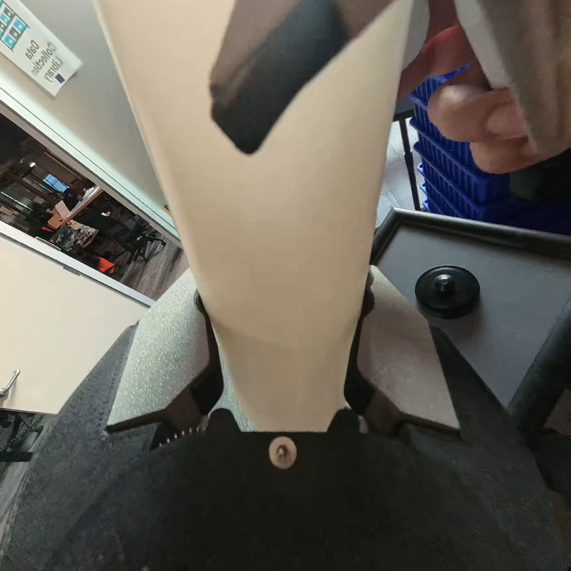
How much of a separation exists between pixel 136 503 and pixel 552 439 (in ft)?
1.219

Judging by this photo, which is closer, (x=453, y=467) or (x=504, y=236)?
(x=453, y=467)

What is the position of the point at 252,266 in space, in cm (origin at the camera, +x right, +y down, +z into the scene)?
(-0.9, -0.5, 6.8)

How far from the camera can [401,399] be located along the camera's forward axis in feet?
0.209

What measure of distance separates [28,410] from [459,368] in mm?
2142

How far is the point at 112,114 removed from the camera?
111.8cm

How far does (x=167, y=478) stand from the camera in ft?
0.151

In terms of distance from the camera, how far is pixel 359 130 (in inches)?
2.04

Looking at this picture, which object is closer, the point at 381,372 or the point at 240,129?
the point at 240,129

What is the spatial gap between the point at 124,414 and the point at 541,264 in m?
0.391

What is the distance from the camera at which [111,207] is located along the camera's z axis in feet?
11.932

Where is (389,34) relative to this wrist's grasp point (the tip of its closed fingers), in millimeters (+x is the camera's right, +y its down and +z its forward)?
(20, -32, -107)

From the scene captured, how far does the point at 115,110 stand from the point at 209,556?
1.569 metres

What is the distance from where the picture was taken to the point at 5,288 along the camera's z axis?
146.7cm

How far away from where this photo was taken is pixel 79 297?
70.67 inches

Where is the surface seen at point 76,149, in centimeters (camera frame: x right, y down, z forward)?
(-105.1, -68.5, 120.7)

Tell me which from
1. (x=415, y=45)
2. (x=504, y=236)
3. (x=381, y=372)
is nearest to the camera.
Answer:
(x=381, y=372)

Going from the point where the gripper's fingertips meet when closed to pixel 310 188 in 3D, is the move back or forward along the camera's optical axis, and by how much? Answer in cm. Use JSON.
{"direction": "back", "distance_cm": 9.7}

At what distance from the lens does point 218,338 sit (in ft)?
0.351

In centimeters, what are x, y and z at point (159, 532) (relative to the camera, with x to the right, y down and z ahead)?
(-2.1, 4.1, 4.0)

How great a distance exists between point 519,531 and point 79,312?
232.6 cm

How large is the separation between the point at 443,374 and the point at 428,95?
0.845m

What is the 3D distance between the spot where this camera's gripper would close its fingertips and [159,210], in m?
1.679

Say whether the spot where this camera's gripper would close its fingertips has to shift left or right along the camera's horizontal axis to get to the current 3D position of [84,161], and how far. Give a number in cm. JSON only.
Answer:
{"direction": "left", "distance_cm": 101.9}

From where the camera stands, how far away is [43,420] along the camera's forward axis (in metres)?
2.801

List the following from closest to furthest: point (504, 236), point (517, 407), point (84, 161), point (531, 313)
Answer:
point (517, 407)
point (531, 313)
point (504, 236)
point (84, 161)
